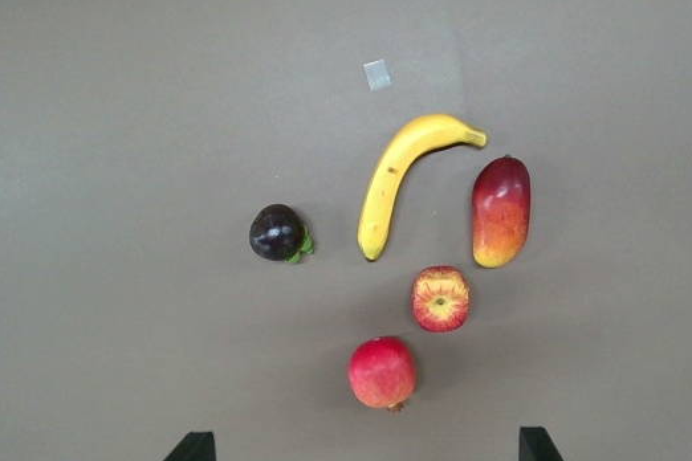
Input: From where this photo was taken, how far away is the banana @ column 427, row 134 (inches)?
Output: Approx. 21.7 in
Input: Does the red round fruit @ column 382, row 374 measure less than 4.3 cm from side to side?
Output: No
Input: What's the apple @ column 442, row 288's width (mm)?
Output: Approx. 61 mm
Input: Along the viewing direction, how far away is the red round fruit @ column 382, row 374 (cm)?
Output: Approx. 56.2 cm
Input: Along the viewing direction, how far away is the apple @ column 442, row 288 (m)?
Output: Approx. 0.551 m
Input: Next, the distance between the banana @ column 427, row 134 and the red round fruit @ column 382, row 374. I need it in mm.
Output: Approx. 264 mm
